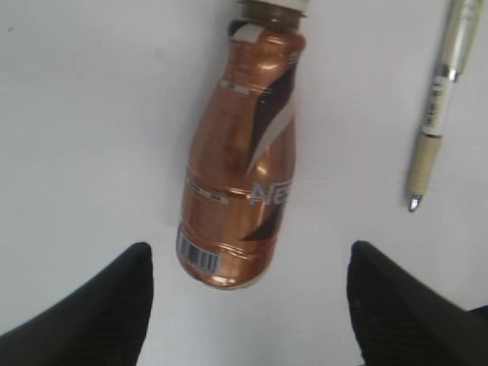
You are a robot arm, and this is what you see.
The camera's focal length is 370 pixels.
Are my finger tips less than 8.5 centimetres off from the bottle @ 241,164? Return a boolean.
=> true
